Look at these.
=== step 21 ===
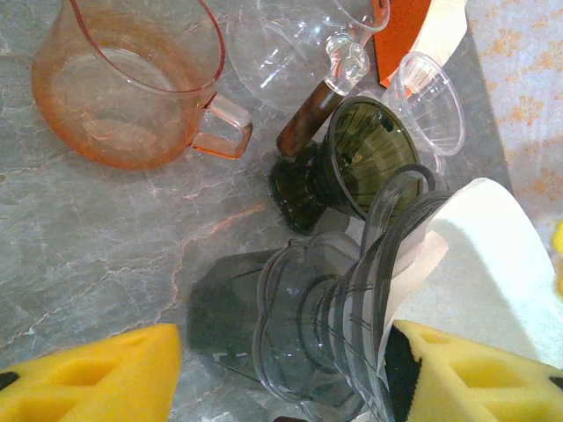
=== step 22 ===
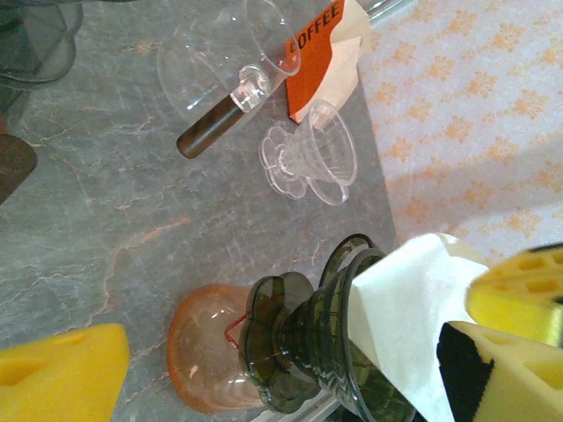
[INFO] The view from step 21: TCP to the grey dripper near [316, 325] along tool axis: 6 cm
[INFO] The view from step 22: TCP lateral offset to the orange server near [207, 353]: Left by 6 cm
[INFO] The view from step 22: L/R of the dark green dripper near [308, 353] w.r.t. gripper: Right
